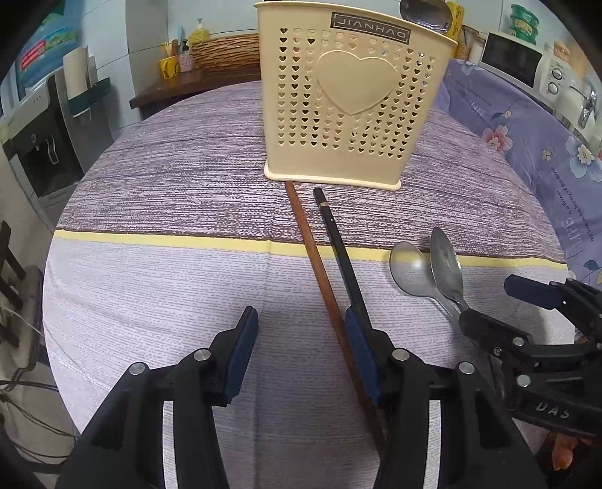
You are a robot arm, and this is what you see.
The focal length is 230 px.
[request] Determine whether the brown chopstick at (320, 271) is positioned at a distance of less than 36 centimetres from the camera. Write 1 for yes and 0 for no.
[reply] 1
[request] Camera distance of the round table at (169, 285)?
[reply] approximately 13.4 centimetres
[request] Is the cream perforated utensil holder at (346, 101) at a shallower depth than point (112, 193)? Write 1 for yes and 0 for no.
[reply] 1
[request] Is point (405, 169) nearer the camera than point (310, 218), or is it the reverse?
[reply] point (310, 218)
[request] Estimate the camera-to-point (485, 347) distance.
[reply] approximately 9.1 centimetres
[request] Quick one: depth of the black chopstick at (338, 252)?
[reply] approximately 15.3 centimetres
